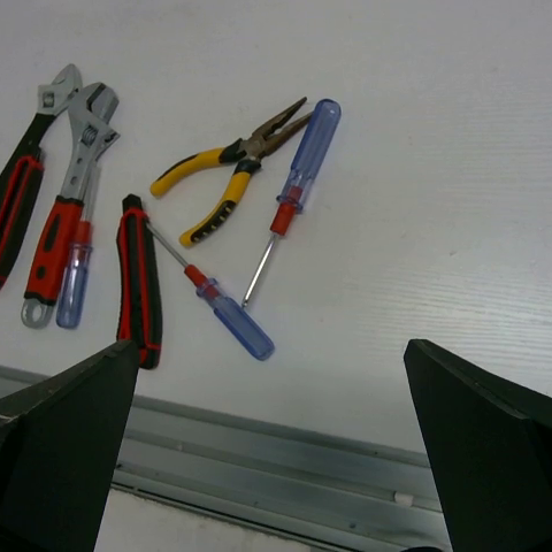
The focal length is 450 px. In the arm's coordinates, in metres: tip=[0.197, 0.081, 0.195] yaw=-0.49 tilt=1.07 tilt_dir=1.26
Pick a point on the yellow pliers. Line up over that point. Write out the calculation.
Yellow pliers: pixel (245, 152)
Spot straight below the gripper: (361, 361)
Offset right in the picture: about -0.088 m
Offset up in the picture: about 0.180 m
Picture right, in the arm's axes = (cos(yaw), sin(yaw)) = (cos(-0.49), sin(-0.49)) = (0.882, -0.471)
Picture up, in the arm's axes = (-sin(yaw), cos(yaw)) = (0.471, 0.882)
Move = offset right * picture right + offset up * picture up = -0.088 * (0.882, -0.471) + 0.180 * (0.471, 0.882) = (0.007, 0.200) m
Target = tip + move = (0.197, 0.081) + (0.007, 0.200) = (0.204, 0.281) m
Length of the move = sqrt(0.007^2 + 0.200^2) = 0.200 m
Lined up already (within 0.02 m)? 0.200 >= 0.02, so no
